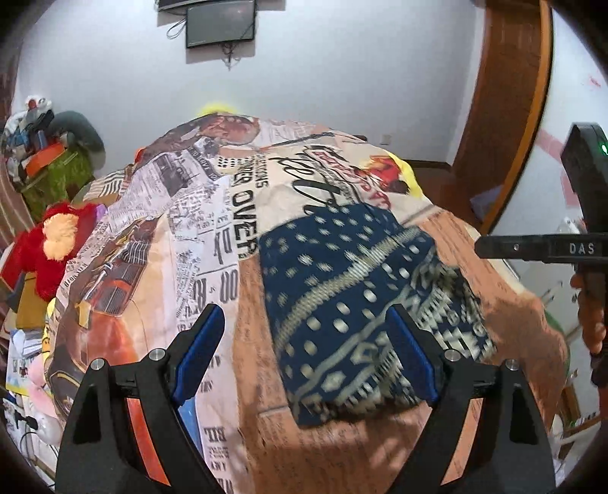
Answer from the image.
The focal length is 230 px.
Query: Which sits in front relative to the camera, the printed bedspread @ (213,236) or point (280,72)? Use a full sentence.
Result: Of the printed bedspread @ (213,236) and point (280,72), the lower depth value goes to the printed bedspread @ (213,236).
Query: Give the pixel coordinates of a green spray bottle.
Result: I can't answer that: there isn't a green spray bottle in the photo.
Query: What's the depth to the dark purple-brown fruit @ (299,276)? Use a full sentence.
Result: The camera can't see the dark purple-brown fruit from here.
